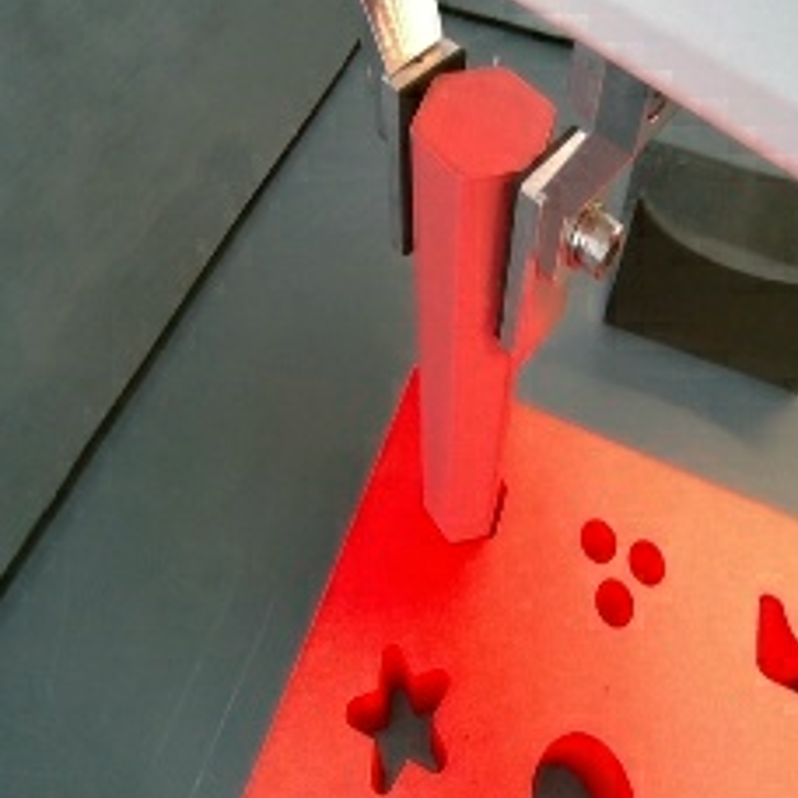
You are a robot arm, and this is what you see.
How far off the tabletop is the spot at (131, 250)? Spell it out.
four centimetres
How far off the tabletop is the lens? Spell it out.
twenty-six centimetres
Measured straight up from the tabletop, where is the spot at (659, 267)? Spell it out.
five centimetres
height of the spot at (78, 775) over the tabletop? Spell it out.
zero centimetres
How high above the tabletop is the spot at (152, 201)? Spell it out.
four centimetres
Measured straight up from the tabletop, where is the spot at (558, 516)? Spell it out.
five centimetres
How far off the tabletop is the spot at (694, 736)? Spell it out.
five centimetres
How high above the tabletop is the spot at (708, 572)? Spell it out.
five centimetres
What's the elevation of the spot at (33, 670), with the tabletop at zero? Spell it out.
zero centimetres
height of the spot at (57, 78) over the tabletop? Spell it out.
nine centimetres
